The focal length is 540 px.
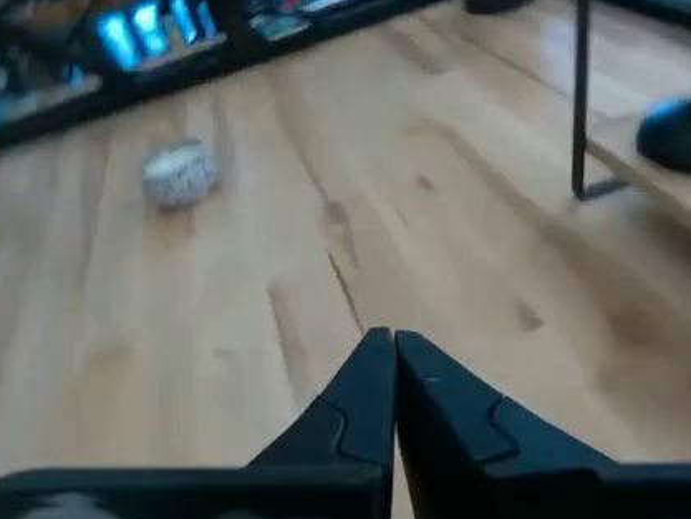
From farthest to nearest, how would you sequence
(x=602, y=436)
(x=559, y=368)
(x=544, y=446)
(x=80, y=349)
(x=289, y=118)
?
1. (x=289, y=118)
2. (x=80, y=349)
3. (x=559, y=368)
4. (x=602, y=436)
5. (x=544, y=446)

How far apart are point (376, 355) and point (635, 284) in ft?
0.772

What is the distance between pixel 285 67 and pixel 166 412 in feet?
1.525

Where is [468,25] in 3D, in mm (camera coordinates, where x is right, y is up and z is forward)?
(136, 258, 597)

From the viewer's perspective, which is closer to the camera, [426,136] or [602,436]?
[602,436]

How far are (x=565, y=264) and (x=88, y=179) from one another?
1.483ft

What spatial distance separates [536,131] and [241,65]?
40.3cm

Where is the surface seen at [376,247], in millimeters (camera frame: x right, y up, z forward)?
(20, 7, 350)

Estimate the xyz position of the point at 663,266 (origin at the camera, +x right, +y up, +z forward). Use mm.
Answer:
(167, -3, 280)

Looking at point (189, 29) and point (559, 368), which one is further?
point (189, 29)

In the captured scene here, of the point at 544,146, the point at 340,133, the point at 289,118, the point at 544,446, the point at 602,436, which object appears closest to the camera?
the point at 544,446

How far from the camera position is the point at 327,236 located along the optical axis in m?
0.371

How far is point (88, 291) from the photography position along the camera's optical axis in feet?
1.285

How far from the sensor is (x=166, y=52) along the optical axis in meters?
0.668

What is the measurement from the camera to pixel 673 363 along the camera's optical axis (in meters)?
0.238

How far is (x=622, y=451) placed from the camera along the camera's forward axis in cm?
21.6

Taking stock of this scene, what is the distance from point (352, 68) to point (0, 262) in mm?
385

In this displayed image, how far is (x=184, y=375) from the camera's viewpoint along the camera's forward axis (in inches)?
12.03

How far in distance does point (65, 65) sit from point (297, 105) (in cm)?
30.2

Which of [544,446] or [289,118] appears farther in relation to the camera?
[289,118]

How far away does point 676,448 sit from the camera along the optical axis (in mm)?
212

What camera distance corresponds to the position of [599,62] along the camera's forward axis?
46.1cm

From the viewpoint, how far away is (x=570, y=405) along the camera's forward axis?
0.775 ft
